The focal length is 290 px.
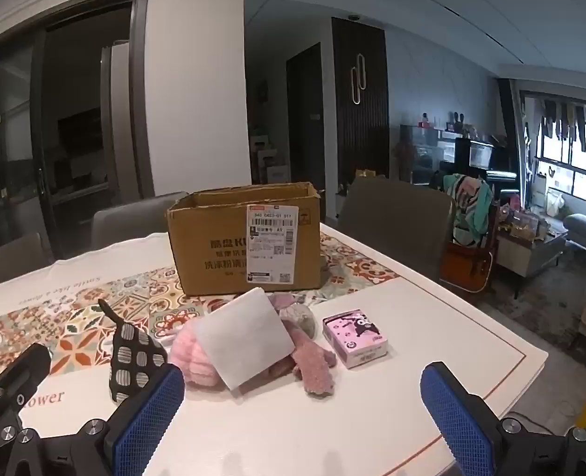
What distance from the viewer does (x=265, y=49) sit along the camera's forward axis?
3.385 m

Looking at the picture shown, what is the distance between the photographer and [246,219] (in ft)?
1.341

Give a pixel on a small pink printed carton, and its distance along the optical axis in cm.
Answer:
(356, 339), 29.4 cm

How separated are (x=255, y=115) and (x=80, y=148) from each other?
2.603m

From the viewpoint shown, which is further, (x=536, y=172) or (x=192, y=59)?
(x=536, y=172)

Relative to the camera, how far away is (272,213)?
1.335ft

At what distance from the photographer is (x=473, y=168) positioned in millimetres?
3206

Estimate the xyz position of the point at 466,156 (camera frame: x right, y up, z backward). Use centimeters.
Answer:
(227.4, 117.9, -324.5)

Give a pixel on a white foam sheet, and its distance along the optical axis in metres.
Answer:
(247,342), 0.260 metres

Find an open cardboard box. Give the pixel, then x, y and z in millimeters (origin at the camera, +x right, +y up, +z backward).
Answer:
(247, 241), at (-68, -5, -421)

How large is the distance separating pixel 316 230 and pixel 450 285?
4.536ft

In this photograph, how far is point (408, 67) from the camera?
276.0 cm

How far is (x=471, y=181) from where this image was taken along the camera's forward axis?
124.6cm

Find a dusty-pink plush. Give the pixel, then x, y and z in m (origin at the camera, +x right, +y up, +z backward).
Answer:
(314,370), at (0.021, -0.128, -0.259)

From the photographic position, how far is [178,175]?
1539 millimetres

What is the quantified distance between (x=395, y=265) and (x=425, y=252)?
0.095 meters

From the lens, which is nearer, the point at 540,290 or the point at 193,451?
the point at 193,451

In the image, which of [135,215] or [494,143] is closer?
[135,215]

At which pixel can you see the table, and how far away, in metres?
[345, 435], 0.207 metres

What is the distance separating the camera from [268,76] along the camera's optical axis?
376.3 cm

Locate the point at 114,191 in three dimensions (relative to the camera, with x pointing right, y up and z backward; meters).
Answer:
(-1.160, 0.347, -1.612)

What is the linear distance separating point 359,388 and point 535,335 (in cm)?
167.2
